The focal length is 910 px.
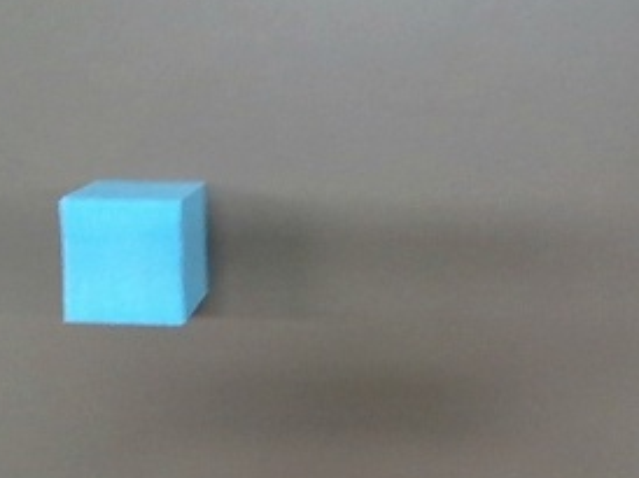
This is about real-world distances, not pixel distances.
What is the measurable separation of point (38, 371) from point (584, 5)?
353mm

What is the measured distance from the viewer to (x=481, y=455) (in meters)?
0.51

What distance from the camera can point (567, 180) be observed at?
1.540 feet

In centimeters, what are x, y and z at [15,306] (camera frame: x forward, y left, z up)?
(50.5, 16.8, -3.8)

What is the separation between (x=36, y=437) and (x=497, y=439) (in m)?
0.27

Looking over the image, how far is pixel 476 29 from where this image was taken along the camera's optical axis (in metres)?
0.45

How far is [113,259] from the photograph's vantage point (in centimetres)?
42.1

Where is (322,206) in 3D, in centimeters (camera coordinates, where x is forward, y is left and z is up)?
(48.1, -0.2, 1.7)

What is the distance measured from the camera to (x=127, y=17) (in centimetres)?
46.4

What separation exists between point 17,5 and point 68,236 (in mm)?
131

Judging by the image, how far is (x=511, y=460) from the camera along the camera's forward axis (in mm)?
509

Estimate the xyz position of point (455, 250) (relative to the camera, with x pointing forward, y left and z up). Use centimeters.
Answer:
(48.2, -7.3, -0.7)

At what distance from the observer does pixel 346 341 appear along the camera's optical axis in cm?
49.8

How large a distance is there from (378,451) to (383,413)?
23 millimetres

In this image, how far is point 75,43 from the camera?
468 millimetres

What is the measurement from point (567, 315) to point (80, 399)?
0.28 meters

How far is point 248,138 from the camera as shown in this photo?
47.5 cm
